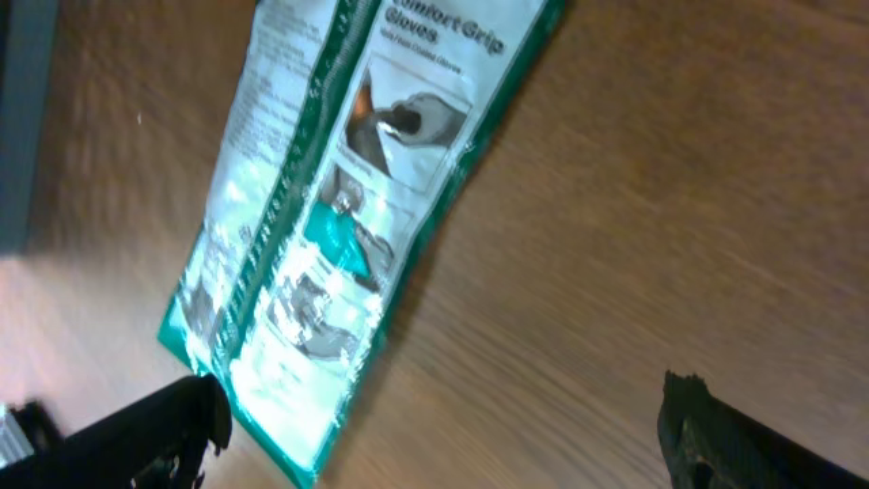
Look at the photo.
the package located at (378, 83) left or right of hand:
Left
Vertical direction from the gripper axis to the package in wrist view:
Up
camera-to-package distance:
177 millimetres
